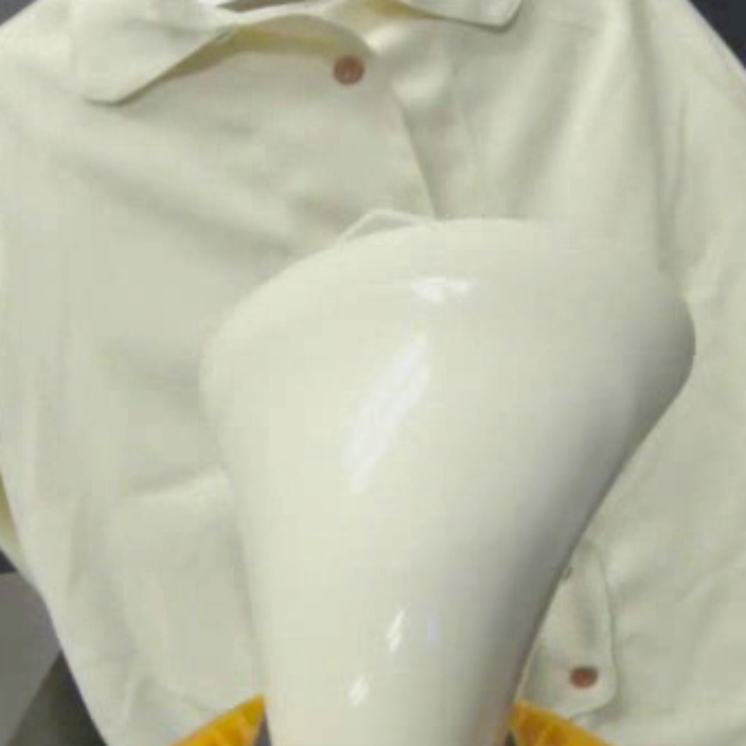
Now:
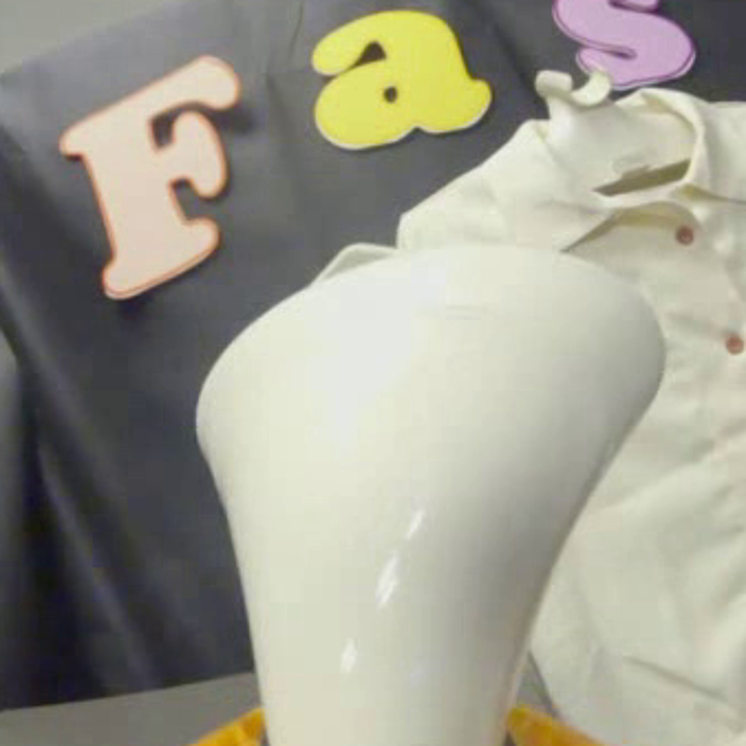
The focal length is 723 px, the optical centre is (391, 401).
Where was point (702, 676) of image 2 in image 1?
hidden
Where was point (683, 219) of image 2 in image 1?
[346, 45]
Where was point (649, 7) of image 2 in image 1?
out of view
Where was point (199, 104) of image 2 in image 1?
out of view
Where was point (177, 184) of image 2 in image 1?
out of view
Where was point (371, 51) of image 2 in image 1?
out of view
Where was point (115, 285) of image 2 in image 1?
out of view
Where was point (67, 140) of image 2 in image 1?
out of view
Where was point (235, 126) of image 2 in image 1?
out of view
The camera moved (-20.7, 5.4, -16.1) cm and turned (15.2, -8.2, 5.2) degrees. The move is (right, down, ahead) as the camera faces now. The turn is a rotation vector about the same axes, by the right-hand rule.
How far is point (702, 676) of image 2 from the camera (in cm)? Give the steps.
Same point in image 1: hidden, so can't triangulate
Depth ≈ 40.7 cm
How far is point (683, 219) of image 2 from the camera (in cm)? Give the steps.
Same point in image 1: (346, 45)
Lens distortion: too large to triangulate
Depth ≈ 49.0 cm
